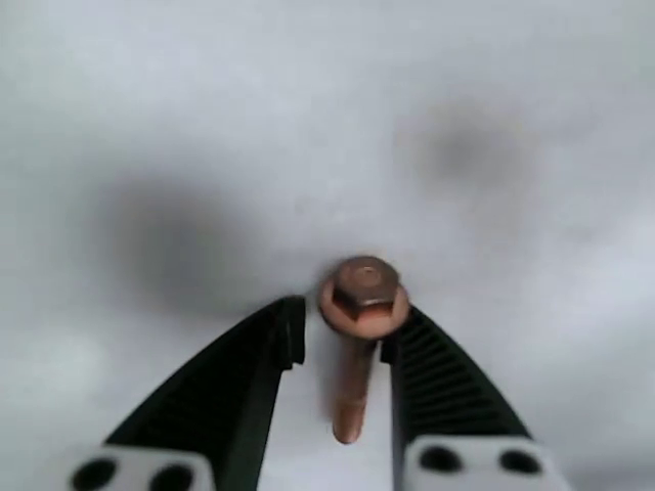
Give the depth of the bolt seen at (363, 298) relative to the camera. Answer: 4.6 in
Can you tell me whether the spot at pixel (246, 372) or the spot at pixel (446, 441) is closer to the camera? Answer: the spot at pixel (446, 441)
What's the camera depth reading for the spot at pixel (87, 212)? Answer: 4.7 in
How far from the camera would you say the spot at pixel (5, 266) is? Answer: 5.0 in
